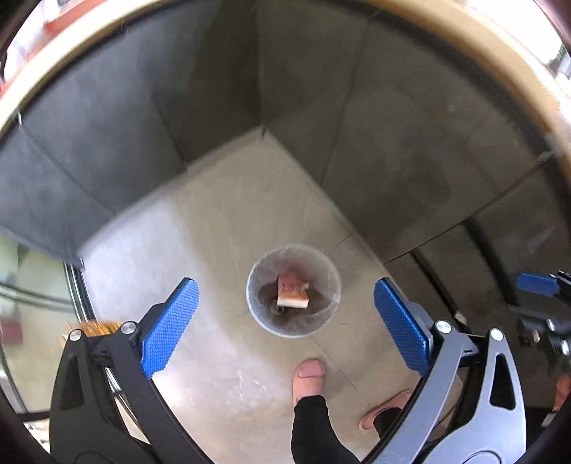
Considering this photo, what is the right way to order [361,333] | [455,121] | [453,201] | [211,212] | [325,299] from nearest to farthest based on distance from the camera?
[455,121] → [453,201] → [325,299] → [361,333] → [211,212]

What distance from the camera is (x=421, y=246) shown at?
454mm

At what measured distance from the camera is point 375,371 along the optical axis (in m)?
0.557

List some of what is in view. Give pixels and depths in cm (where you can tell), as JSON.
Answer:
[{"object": "red-and-cream cardboard box", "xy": [293, 291], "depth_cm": 50.1}, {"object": "clear bag", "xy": [251, 286]}, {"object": "pink slipper", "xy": [309, 375], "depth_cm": 53.4}]

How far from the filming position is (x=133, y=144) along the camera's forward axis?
0.491 m

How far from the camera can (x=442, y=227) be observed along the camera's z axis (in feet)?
1.198

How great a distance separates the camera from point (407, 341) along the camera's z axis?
0.228ft

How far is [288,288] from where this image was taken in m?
0.507

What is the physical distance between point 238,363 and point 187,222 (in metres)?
0.489

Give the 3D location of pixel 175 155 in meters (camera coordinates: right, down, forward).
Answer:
(-0.370, -0.231, 0.647)

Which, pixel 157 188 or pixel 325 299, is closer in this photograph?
pixel 325 299

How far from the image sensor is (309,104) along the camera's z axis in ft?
1.640

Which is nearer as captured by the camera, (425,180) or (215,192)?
(425,180)

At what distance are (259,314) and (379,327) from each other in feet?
1.330

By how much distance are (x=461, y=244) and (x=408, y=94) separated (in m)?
0.301

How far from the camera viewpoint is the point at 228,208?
732mm

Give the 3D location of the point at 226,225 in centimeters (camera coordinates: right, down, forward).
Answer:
(-19.9, 0.3, 70.9)

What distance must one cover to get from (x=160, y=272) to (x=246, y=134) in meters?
0.591
